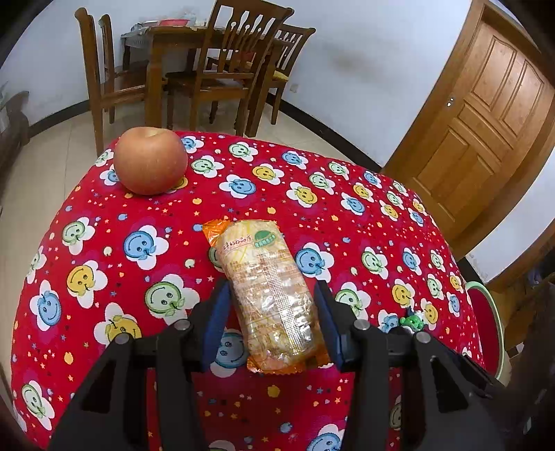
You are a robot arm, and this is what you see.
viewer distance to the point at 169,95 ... 100.3 cm.
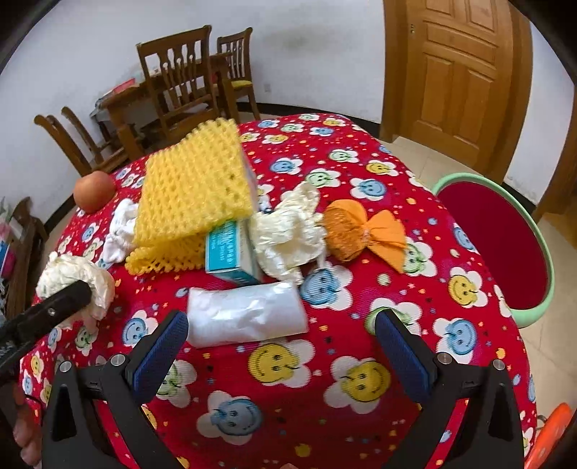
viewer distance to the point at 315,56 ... 122.9 cm.
